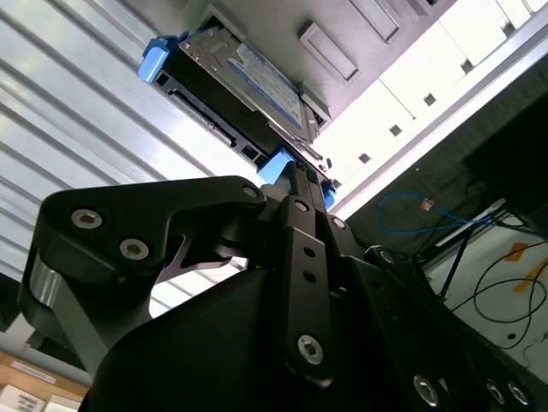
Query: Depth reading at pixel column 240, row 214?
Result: Maybe 111 mm.
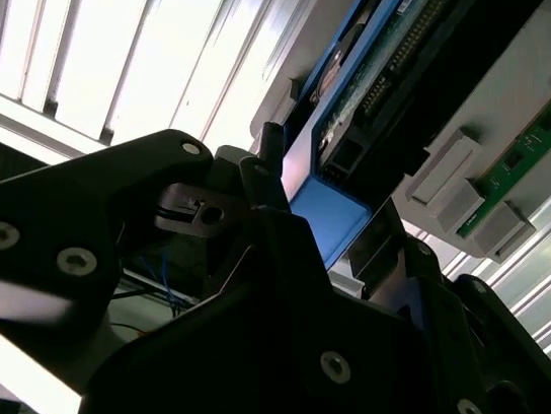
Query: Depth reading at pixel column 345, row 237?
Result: Maybe 122 mm.
